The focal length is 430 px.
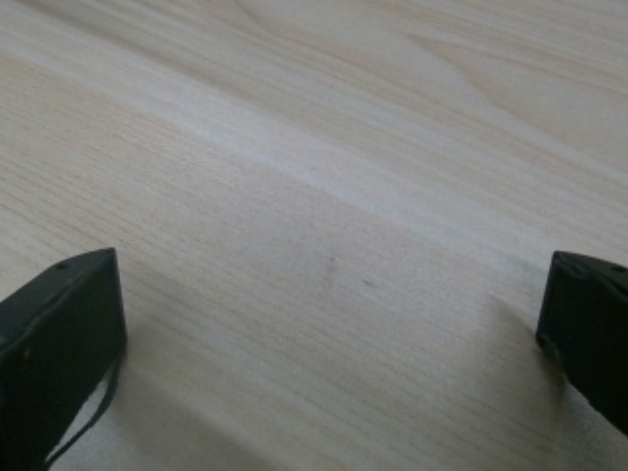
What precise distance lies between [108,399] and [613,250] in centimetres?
13.0

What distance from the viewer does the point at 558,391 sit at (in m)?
0.099

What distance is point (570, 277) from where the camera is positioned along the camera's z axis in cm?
7.9

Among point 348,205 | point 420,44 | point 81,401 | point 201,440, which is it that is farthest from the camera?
point 420,44

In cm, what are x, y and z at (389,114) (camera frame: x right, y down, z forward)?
(2.3, -3.7, 13.2)

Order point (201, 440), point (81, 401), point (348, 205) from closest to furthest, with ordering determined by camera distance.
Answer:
1. point (81, 401)
2. point (201, 440)
3. point (348, 205)

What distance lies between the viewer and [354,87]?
137mm

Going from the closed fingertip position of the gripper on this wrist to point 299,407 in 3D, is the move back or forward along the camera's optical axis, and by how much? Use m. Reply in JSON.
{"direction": "back", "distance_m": 0.018}

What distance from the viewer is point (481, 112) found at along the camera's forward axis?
134mm

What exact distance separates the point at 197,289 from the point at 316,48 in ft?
0.298

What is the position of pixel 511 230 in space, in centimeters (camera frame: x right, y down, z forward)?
(5.2, -0.1, 11.6)

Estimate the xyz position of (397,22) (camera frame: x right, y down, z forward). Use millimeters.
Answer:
(29, -75, 151)

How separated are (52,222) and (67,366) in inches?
2.38

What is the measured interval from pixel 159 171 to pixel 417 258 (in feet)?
0.245

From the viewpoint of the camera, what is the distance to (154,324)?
101 mm

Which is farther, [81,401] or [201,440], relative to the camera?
[201,440]

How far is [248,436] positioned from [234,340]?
2.1cm

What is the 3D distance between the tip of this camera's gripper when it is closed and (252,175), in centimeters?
3.2

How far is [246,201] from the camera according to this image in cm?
11.7

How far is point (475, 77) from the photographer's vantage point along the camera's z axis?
14.1cm

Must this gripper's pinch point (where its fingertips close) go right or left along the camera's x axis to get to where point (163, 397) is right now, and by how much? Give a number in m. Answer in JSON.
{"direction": "left", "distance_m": 0.037}

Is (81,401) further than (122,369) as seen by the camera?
No

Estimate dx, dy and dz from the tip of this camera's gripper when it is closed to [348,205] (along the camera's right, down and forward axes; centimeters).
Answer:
(0.6, -1.5, 0.5)

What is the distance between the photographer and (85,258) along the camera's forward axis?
0.076 m

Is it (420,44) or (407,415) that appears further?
(420,44)

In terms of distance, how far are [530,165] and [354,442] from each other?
0.091 metres

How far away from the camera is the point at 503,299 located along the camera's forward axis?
0.108 meters
